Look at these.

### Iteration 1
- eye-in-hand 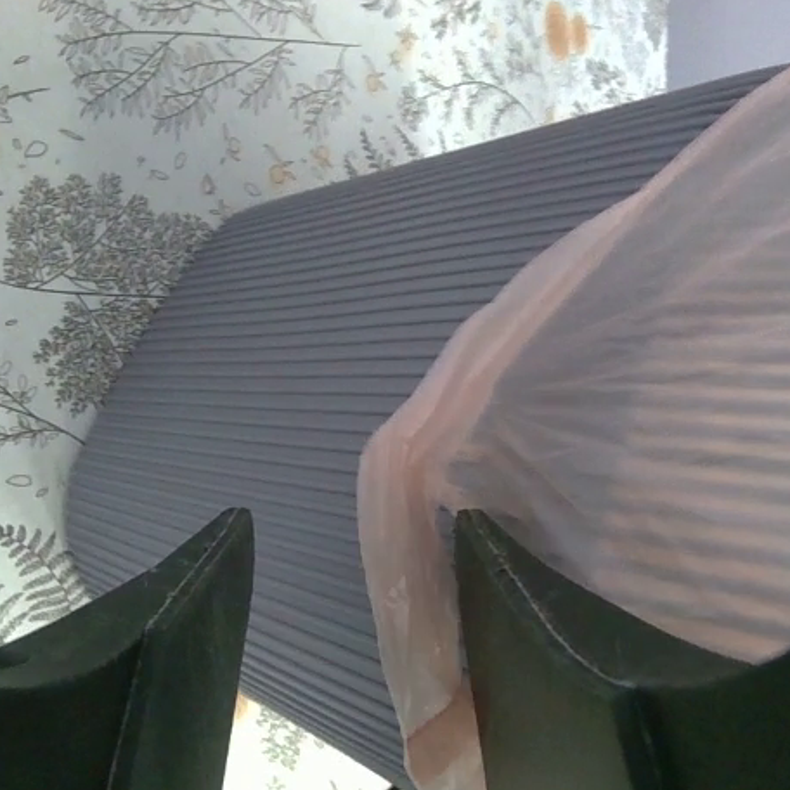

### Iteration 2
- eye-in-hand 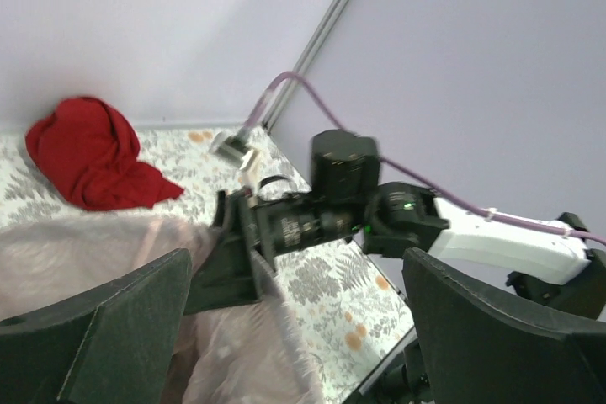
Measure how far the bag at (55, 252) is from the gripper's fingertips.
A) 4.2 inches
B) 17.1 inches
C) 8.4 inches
C) 8.4 inches

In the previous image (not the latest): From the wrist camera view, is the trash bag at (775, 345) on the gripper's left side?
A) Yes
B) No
B) No

